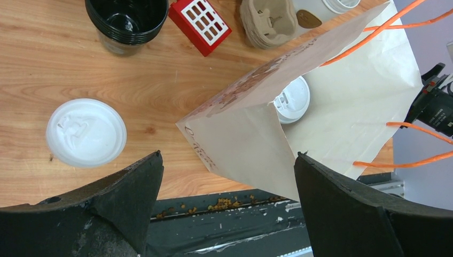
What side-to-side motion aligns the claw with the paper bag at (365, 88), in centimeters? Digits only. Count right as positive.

19.2

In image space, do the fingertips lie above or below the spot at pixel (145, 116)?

below

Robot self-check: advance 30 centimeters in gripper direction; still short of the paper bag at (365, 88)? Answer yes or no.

no

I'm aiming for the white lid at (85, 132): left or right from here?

left

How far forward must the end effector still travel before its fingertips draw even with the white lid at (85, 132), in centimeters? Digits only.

10.8

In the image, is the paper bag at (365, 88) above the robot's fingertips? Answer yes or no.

yes

